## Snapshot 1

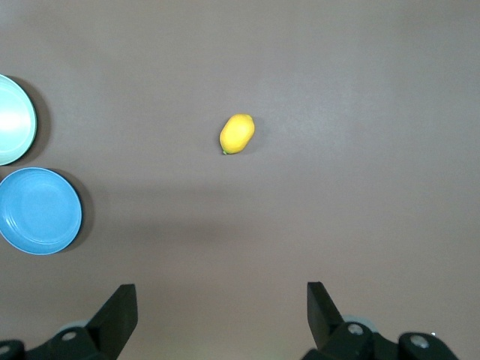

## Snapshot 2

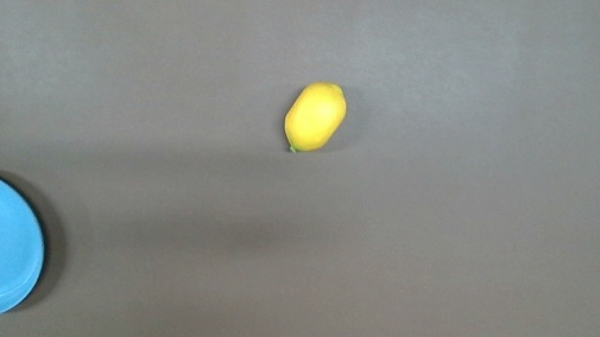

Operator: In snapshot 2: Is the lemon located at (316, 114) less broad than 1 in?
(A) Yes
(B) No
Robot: B
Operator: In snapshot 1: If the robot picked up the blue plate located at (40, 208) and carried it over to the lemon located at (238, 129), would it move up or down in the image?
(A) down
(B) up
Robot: B
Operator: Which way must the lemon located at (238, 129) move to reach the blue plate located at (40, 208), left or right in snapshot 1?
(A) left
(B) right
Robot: A
